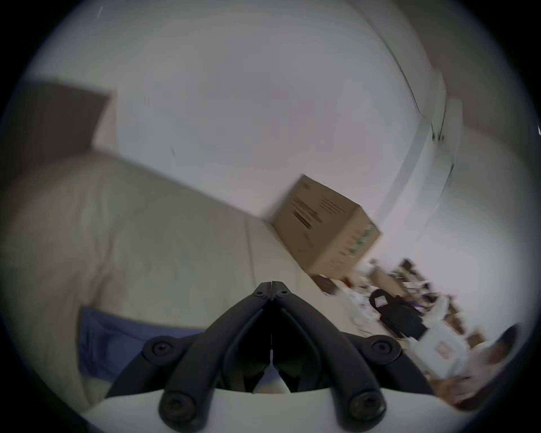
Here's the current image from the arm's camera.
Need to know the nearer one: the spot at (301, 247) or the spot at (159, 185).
spot at (159, 185)

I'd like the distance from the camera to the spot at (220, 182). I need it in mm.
1046

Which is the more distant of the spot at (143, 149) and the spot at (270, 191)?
spot at (270, 191)

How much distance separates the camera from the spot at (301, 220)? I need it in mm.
1103

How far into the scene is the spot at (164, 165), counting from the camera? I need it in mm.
839

